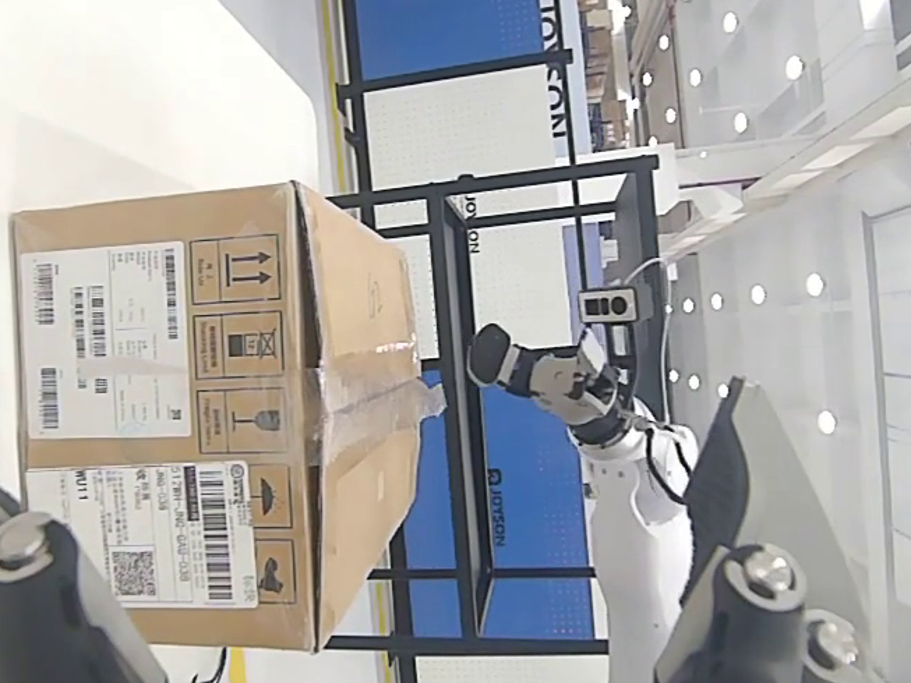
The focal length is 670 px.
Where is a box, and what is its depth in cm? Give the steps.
Location: (223, 393)
Edges: (211, 193), (246, 645)
Apparent size = √((246 − 211)² + (645 − 193)²) = 453 px
Actual size ≈ 23.0 cm
Depth = focal length × actual size / apparent size = 670 × 23.0 / 453 = 34.0 cm
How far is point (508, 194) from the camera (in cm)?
328.5
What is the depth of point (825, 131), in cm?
442.4
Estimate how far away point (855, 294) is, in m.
4.628
